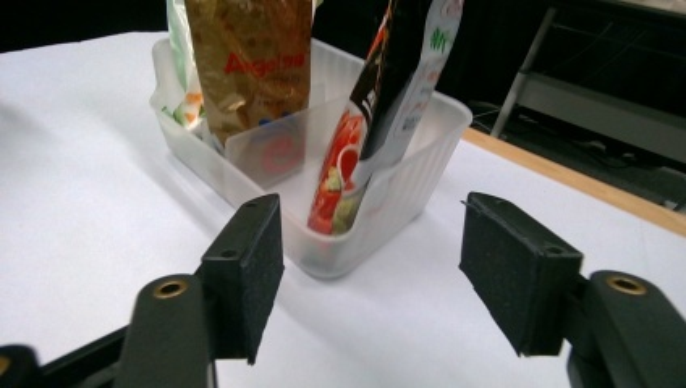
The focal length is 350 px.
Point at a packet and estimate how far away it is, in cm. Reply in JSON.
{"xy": [393, 88], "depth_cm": 15.0}
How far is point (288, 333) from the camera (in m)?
0.21
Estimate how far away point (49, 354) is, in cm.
18.3
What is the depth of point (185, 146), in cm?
28.4
